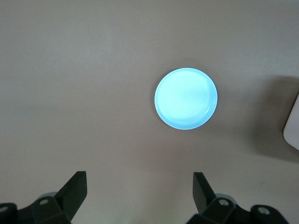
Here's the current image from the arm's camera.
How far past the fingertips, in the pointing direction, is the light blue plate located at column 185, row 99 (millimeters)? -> That'd be 395 mm.
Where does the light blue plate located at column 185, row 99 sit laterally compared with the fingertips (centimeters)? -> 11.5 cm to the right, roughly.
